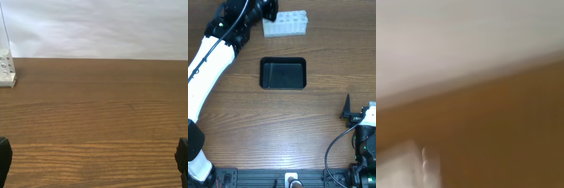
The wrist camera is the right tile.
what is distance of pixel (511, 144) to the camera
Answer: Approximately 21.0 inches.
Compare the depth of pixel (527, 83) and pixel (472, 183). Which is farther?
Answer: Pixel (527, 83).
Pixel (451, 43) is how far from the camera?
Answer: Approximately 18.9 inches.
Identify the one closer to the camera: pixel (446, 38) or pixel (558, 20).
Answer: Pixel (446, 38).
